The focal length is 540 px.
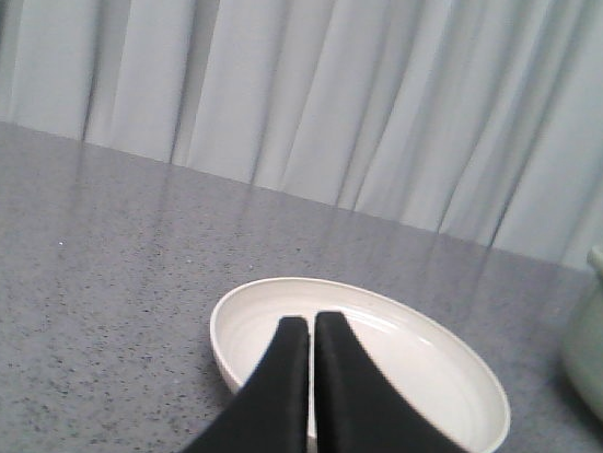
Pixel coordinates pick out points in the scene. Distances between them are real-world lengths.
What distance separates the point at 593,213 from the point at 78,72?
0.76 metres

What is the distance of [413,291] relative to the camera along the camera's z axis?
0.55m

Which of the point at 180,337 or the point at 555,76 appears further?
the point at 555,76

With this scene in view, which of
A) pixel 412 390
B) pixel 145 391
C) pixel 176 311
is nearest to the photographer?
pixel 145 391

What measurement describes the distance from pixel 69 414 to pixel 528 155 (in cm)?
69.2

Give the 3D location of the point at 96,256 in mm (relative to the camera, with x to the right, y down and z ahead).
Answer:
(-167, 24, 448)

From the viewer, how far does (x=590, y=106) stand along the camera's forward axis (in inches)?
28.96

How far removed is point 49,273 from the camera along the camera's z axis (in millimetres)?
405

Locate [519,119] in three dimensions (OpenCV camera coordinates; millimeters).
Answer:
(303, -148, 752)

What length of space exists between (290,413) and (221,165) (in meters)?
0.71

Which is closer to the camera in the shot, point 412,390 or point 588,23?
point 412,390

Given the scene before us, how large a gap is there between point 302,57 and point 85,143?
32.0 centimetres

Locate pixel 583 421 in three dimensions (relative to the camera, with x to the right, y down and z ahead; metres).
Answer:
(0.207, 0.143, 0.404)

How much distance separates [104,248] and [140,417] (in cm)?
20.9

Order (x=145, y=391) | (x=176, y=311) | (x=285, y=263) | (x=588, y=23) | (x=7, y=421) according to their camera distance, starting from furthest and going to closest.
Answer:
(x=588, y=23)
(x=285, y=263)
(x=176, y=311)
(x=145, y=391)
(x=7, y=421)

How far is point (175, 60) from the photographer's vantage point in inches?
28.50

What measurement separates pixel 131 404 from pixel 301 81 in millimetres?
542

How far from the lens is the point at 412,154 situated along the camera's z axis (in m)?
0.77

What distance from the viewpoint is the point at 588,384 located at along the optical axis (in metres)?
0.39

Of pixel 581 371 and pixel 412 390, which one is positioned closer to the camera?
pixel 412 390

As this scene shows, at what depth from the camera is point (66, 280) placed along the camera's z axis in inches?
15.76

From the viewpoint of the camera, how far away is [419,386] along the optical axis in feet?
1.23

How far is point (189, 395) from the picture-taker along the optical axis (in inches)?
12.42
